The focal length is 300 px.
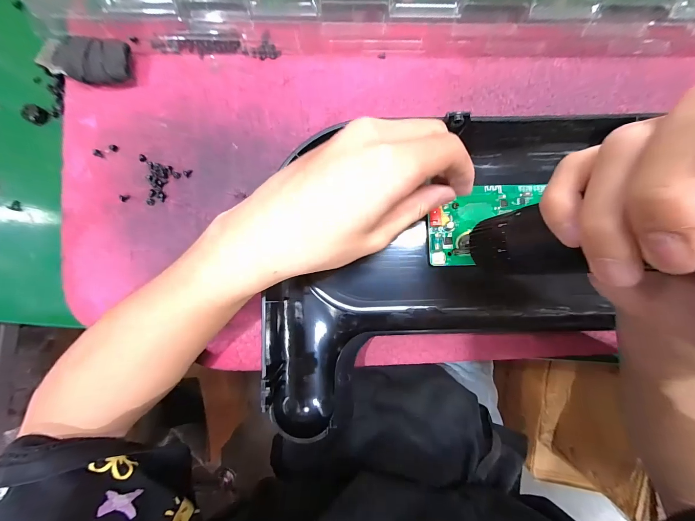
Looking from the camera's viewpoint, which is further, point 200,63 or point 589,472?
point 589,472

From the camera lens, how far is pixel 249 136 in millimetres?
240

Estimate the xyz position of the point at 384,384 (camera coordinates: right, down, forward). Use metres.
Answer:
(0.047, 0.160, 0.391)

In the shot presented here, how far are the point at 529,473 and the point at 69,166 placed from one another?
3.239 feet

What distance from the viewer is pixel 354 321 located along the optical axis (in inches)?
8.72

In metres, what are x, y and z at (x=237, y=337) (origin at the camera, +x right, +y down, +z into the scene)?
(-0.083, 0.058, 0.228)

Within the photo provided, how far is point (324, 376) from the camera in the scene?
21.3cm

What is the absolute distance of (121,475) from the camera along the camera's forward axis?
202mm

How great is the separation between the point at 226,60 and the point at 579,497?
38.32 inches

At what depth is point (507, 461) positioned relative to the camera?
0.362 meters

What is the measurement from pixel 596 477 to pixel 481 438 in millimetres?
418

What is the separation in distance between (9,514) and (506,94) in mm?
438

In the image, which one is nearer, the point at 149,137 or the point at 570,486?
the point at 149,137

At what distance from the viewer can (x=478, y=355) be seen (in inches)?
9.02

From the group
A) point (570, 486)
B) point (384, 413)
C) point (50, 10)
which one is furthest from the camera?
point (570, 486)

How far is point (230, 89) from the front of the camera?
242mm

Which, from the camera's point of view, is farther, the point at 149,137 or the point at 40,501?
the point at 149,137

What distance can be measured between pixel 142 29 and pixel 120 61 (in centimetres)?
4.1

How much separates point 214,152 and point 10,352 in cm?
31.0

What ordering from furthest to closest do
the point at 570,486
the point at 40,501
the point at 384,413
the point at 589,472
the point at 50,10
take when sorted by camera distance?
the point at 570,486
the point at 589,472
the point at 384,413
the point at 50,10
the point at 40,501

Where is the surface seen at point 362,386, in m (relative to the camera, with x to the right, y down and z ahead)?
(0.019, 0.162, 0.386)

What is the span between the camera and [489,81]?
245 millimetres

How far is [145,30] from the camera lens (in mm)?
241
